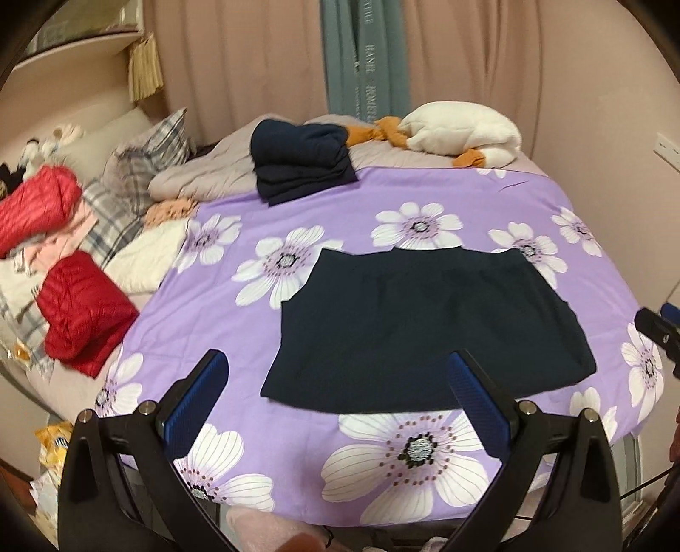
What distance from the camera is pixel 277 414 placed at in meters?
0.330

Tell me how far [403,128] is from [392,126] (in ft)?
0.289

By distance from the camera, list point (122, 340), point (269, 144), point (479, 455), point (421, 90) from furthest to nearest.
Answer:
point (421, 90), point (269, 144), point (122, 340), point (479, 455)

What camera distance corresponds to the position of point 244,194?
2.595 feet

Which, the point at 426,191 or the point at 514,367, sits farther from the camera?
the point at 426,191

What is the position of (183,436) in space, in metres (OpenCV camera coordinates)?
(-0.054, 0.055, 0.065)

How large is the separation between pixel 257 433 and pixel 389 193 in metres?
0.706

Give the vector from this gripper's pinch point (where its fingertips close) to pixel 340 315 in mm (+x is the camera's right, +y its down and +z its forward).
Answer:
(1, 29, 305)

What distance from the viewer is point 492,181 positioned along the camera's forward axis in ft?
2.423

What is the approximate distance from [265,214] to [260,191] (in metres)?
0.096

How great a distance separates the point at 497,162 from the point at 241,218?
2.960 ft

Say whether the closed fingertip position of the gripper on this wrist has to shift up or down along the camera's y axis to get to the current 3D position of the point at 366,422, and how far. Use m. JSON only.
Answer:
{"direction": "down", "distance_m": 0.163}

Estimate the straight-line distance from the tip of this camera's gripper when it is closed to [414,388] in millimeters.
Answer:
254

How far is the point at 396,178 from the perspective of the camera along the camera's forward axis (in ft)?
2.523

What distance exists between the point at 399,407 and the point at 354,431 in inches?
2.69

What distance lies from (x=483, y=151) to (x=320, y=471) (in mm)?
1014

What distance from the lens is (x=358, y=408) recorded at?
0.319 metres

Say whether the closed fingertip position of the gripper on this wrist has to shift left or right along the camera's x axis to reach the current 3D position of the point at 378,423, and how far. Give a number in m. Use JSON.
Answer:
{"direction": "right", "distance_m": 0.052}

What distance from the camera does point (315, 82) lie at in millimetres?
1127

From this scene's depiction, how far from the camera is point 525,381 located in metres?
0.303

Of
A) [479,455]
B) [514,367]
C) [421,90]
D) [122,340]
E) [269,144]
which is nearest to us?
[479,455]

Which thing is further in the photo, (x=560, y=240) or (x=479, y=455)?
(x=560, y=240)

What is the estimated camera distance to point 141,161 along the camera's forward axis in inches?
29.89

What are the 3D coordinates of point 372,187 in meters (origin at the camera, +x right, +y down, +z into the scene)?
(0.098, -0.281, 0.776)

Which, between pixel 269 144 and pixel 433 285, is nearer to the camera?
pixel 433 285

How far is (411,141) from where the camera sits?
84.1 centimetres

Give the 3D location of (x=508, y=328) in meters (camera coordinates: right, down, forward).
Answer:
(0.280, 0.085, 0.364)
